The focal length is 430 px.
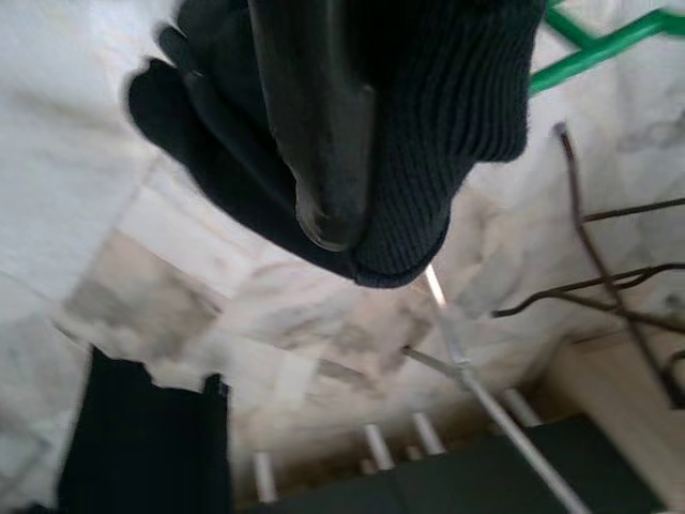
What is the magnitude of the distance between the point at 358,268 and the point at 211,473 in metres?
0.87

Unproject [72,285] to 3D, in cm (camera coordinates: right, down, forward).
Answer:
(-55.5, 4.2, 87.3)

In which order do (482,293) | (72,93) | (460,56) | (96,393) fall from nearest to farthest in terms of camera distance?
(460,56) < (72,93) < (96,393) < (482,293)

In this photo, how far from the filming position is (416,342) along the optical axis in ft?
4.26

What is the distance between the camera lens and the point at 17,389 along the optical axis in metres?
0.98

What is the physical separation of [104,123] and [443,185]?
0.81 metres

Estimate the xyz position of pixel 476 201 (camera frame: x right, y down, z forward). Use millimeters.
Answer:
(324, -153, 1042)

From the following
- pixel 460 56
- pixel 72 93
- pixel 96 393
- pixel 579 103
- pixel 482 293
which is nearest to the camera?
pixel 460 56

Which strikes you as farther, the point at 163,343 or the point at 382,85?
the point at 163,343

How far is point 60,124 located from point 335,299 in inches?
26.53

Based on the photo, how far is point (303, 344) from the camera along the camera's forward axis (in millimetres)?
1159

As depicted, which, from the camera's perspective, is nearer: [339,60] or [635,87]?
[339,60]

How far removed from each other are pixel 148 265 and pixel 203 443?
1.261 ft

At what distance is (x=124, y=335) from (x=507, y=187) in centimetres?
96.9

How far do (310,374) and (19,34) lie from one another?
3.200 feet

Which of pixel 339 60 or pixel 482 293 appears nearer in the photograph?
pixel 339 60

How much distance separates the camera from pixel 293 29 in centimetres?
6.1

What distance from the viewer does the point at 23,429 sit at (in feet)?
3.45

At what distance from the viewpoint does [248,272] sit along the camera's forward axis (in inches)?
38.20

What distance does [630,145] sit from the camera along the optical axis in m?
1.10

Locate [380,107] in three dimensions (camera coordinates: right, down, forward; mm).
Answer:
(6, -25, 69)

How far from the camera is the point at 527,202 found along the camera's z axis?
1100 millimetres

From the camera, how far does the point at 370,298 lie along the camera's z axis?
1129mm
